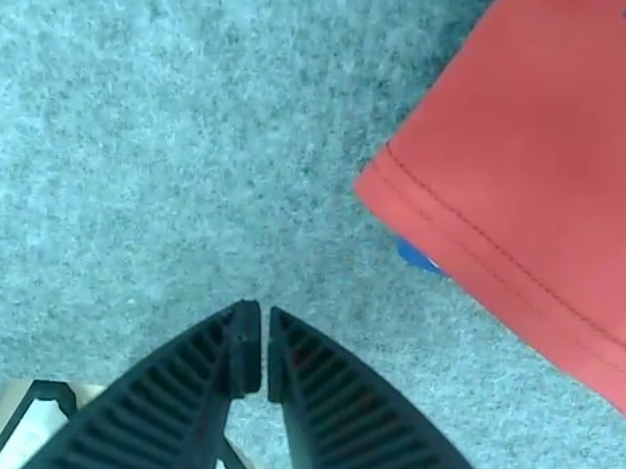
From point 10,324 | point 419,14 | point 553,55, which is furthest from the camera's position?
point 10,324

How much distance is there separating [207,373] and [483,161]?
3.64 inches

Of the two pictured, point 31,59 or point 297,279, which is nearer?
point 31,59

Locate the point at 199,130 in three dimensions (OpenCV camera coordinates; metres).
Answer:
(-0.039, -0.036, 0.206)

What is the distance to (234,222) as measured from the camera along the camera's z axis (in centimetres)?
22.1

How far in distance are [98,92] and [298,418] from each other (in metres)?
0.144

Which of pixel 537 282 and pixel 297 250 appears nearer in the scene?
pixel 537 282

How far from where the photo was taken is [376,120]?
0.670 feet

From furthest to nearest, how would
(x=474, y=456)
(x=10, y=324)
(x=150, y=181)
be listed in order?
1. (x=474, y=456)
2. (x=10, y=324)
3. (x=150, y=181)

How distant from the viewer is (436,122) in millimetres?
161

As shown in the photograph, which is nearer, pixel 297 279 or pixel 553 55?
pixel 553 55

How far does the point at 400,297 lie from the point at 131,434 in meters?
0.156

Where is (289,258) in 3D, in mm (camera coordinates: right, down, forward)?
(-9, 9, 227)

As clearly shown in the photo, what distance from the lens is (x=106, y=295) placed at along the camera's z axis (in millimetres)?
235

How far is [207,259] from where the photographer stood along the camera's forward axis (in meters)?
0.228

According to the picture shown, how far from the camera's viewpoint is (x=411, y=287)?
0.764 feet

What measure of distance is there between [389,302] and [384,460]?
14.8 cm

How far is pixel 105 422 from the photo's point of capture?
9.3cm

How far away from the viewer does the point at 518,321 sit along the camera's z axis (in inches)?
6.68

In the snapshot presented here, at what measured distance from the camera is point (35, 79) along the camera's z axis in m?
0.198

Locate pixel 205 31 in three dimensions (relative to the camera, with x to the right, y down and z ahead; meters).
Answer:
(-0.034, -0.065, 0.191)

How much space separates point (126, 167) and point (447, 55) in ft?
0.380

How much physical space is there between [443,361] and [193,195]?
0.397 ft
